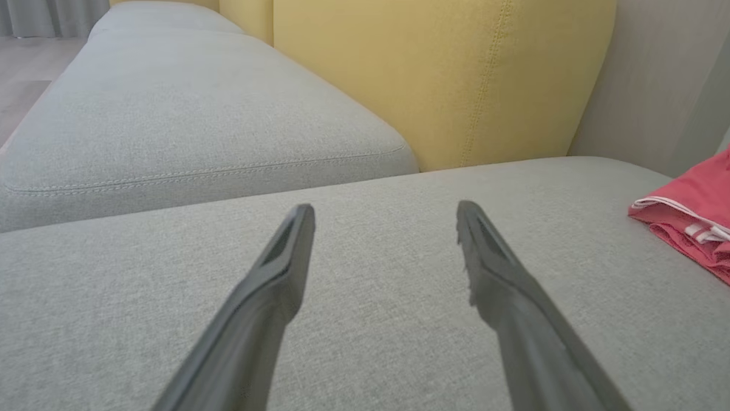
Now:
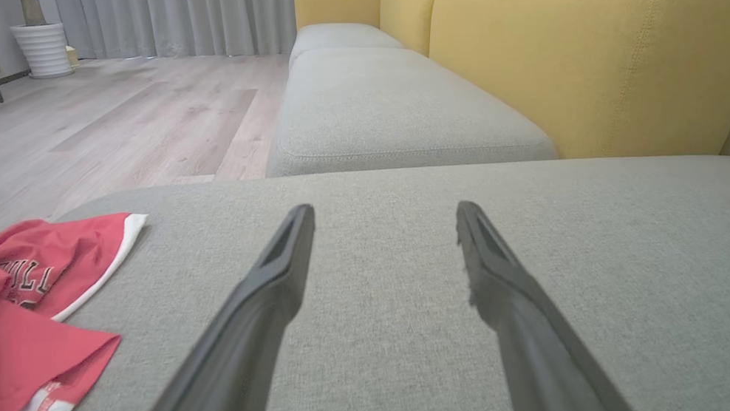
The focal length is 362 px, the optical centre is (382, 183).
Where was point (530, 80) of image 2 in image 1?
[382, 73]
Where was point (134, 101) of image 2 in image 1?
out of view
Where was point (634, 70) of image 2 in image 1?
[493, 63]
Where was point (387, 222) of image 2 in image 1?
[96, 363]
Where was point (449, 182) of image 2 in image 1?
[258, 234]
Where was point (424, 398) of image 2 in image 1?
out of view
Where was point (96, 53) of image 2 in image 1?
out of view
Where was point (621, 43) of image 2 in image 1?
[479, 31]
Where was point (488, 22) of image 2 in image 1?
[334, 6]
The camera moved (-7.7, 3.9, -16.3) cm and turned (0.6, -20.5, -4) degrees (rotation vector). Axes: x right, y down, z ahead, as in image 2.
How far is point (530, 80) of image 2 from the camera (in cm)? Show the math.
In image 1: (382, 73)
Lens distortion: small
Without the rotation = (382, 73) rotated by (-0.6, 20.5, 4) degrees = (525, 75)
Parallax in x = 525 - 530 = -5 px, too small to triangulate
Estimated depth ≈ 86.1 cm
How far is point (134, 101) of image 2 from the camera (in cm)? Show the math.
In image 1: out of view, so can't triangulate
Estimated depth ≈ 207.4 cm
